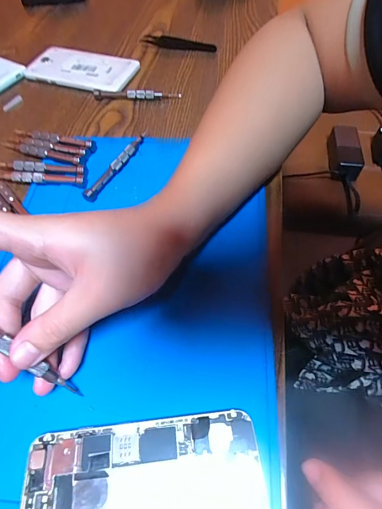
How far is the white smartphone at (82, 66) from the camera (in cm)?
41.6
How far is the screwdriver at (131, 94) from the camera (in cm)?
38.1
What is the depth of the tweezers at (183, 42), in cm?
43.9
